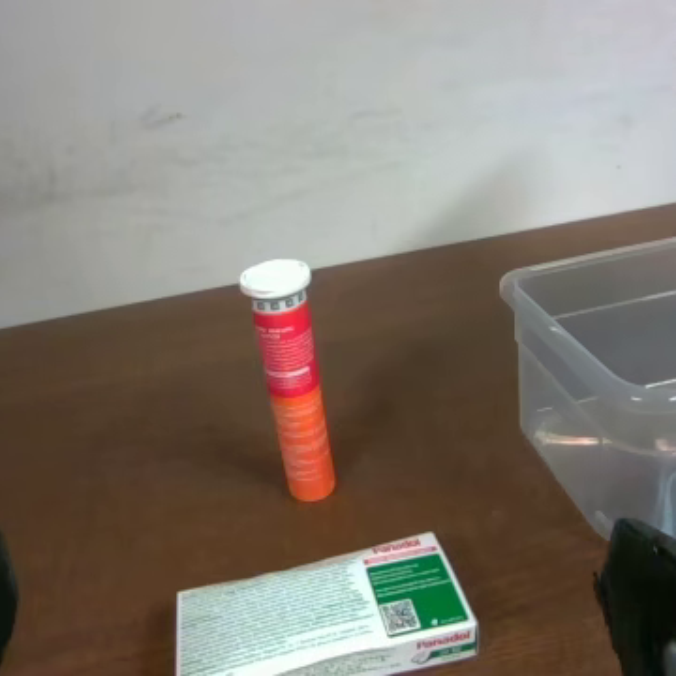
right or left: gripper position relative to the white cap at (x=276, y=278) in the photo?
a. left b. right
b
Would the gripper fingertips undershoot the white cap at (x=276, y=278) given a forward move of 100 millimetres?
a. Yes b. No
a
